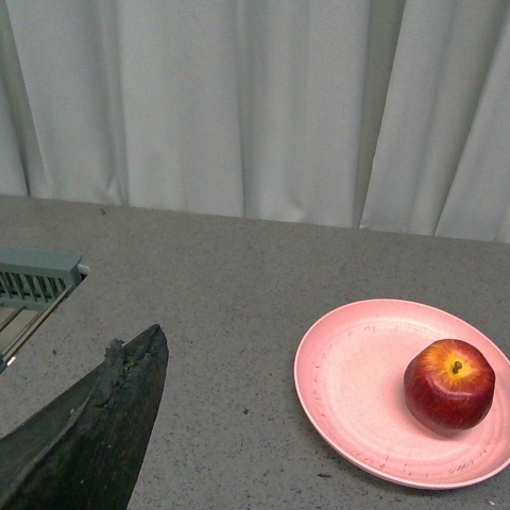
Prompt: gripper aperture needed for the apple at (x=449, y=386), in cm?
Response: approximately 8.2 cm

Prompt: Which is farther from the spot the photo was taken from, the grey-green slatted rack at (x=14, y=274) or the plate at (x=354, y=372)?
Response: the grey-green slatted rack

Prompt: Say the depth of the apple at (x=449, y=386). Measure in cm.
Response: approximately 36.1 cm

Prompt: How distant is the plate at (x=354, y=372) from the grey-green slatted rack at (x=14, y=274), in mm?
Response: approximately 513 mm

